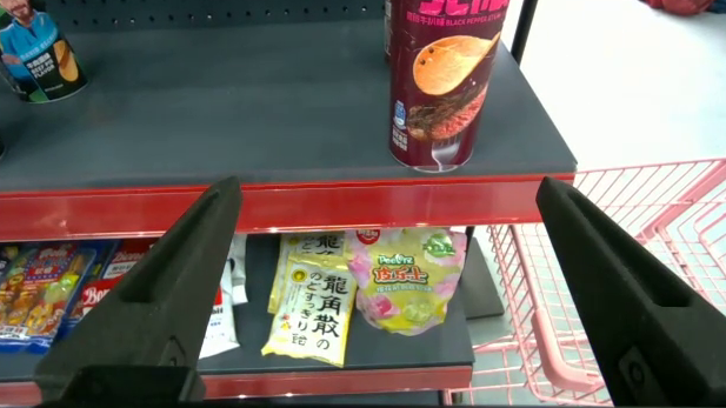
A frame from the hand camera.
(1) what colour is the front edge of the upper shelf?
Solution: the front edge of the upper shelf is red.
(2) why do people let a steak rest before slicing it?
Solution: resting helps the meat hold on to its juices when it's cut.
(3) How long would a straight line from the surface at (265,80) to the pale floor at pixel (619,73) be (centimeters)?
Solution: 249.5 cm
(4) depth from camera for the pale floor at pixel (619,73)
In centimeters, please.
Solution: 222.3 cm
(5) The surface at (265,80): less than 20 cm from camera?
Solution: No
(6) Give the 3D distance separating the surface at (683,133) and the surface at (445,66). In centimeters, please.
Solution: 226.0 cm
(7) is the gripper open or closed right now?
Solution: it's open, with a wide gap between its two fingers.
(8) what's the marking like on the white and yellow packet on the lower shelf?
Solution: it has big black east asian characters printed down its front.
